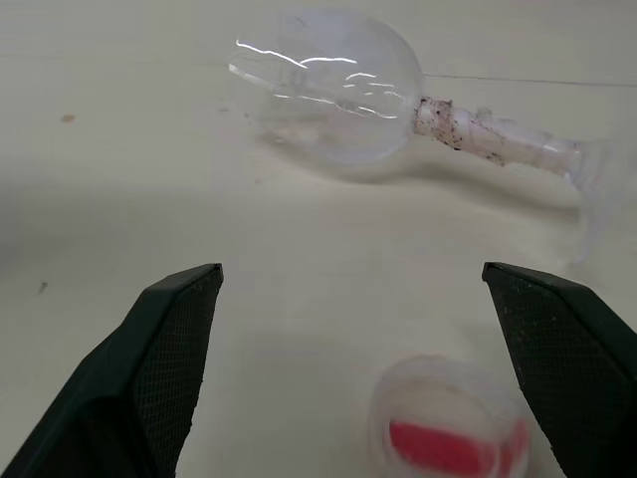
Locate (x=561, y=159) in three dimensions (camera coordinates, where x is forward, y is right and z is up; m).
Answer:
(0.159, 0.101, 0.033)

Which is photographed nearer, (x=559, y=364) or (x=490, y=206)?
(x=559, y=364)

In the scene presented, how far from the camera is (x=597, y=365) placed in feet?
0.211

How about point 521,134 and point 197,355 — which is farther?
point 521,134

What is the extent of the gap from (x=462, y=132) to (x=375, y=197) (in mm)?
47

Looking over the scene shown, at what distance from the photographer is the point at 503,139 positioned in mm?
162

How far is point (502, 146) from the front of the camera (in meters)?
0.163

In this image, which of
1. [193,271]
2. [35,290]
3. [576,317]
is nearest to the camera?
[576,317]

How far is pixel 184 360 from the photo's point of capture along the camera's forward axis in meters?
0.075

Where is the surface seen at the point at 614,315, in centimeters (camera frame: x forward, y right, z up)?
(6.9, 5.4, -1.4)

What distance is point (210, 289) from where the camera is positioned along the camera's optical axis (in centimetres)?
9.4

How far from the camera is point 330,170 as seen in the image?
7.71 inches

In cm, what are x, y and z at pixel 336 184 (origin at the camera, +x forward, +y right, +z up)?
(18.9, 1.0, 2.7)

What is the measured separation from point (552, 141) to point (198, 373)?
0.160 meters

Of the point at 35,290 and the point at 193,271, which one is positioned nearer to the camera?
the point at 193,271

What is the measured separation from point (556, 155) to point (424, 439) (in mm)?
125

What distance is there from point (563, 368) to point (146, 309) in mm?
78

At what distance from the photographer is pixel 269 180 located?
19.6cm

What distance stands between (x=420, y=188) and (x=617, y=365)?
130 millimetres

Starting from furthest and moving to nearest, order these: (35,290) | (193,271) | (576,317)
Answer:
(35,290) > (193,271) > (576,317)

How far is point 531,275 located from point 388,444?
0.056 meters

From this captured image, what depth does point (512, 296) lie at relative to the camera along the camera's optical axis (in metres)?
0.090

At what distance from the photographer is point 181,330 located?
74 millimetres
